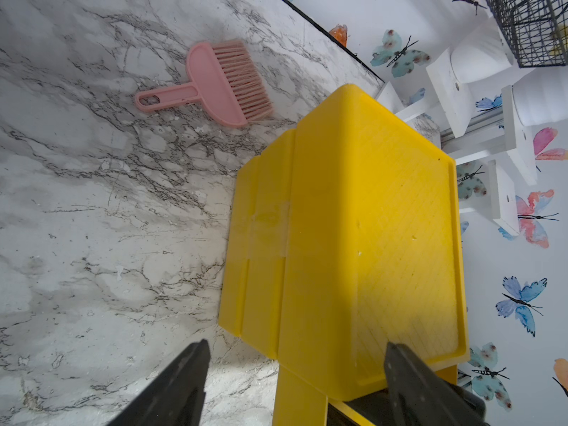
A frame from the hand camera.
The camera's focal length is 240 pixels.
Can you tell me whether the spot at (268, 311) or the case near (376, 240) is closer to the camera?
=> The case near (376, 240) is nearer the lens.
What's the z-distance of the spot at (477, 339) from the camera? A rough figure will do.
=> Somewhere near 27 inches.
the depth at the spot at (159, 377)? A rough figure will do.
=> Around 3 inches.
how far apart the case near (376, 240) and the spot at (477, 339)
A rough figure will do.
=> Straight line: 31 inches.
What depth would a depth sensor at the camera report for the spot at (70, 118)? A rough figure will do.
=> Around 10 inches.
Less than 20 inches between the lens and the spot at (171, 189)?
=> Yes
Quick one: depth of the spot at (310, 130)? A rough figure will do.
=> Approximately 8 inches.
